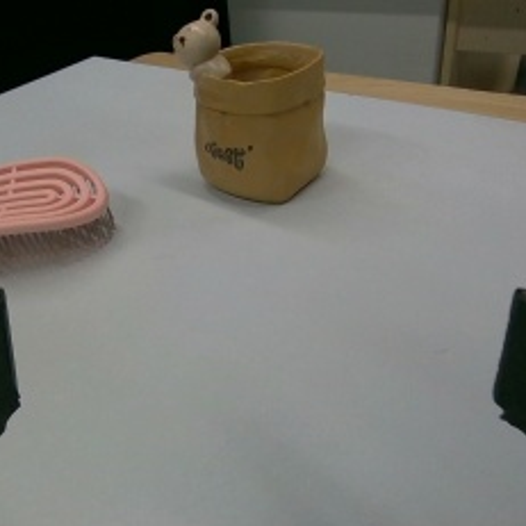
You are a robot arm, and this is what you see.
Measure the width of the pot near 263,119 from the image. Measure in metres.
0.075m
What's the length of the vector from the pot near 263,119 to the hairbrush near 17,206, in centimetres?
15.4cm
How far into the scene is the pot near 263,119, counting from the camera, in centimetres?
27.3cm
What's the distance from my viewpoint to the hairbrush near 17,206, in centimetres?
29.8cm
